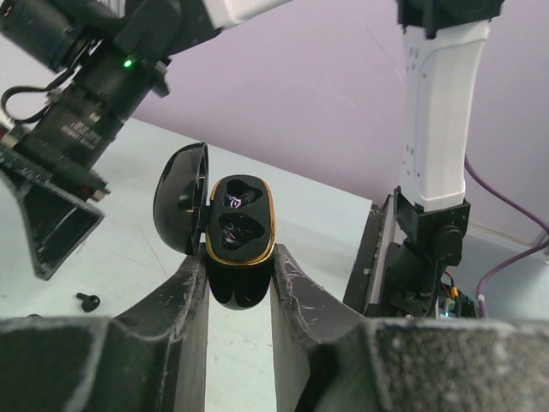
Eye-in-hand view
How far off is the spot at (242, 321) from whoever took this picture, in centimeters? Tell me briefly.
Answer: The distance between the lens and the spot at (242, 321) is 40.9 centimeters.
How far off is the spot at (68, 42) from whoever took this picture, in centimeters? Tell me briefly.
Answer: The distance between the lens and the spot at (68, 42) is 27.8 centimeters.
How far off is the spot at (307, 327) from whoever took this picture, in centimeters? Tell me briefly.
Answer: The distance between the lens and the spot at (307, 327) is 7.1 centimeters.
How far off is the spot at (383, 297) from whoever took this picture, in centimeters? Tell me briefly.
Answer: The distance between the lens and the spot at (383, 297) is 48.6 centimeters.
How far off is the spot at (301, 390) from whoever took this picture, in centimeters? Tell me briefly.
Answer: The distance between the lens and the spot at (301, 390) is 6.7 centimeters.
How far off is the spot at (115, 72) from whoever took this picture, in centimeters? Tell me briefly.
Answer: The distance between the lens and the spot at (115, 72) is 29.5 centimeters.
